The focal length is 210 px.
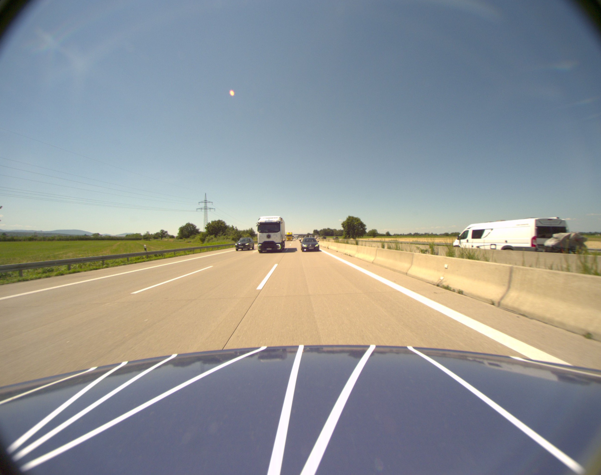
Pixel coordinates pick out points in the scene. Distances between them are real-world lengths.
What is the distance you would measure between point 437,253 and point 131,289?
12.5 meters

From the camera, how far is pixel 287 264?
41.3 ft

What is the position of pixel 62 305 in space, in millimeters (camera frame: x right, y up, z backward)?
(-6550, -1799, -5789)

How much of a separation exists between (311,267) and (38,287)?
37.6ft

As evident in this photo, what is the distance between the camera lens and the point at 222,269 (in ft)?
38.5

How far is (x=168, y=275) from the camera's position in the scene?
33.8 ft

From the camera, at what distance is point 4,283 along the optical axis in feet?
29.9

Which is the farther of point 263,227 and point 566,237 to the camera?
point 263,227

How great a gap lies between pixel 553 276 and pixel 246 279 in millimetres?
9142

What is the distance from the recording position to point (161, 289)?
24.1 ft

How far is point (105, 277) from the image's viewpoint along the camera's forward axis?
1044 centimetres

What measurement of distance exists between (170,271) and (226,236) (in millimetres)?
64055

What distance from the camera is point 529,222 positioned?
1178cm

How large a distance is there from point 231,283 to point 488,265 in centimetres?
843

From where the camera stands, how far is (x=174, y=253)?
21.5 m

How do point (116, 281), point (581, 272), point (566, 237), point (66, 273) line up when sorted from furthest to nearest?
1. point (66, 273)
2. point (566, 237)
3. point (116, 281)
4. point (581, 272)

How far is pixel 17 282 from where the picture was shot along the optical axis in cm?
910

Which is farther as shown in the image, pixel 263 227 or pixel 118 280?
pixel 263 227

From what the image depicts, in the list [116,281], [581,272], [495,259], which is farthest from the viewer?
[116,281]

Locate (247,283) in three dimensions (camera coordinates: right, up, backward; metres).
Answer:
(-2.00, -1.60, -7.76)

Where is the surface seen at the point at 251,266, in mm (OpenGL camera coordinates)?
(-2924, -1573, -12295)

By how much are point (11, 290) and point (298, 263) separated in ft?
39.5

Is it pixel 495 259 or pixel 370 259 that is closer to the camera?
pixel 495 259
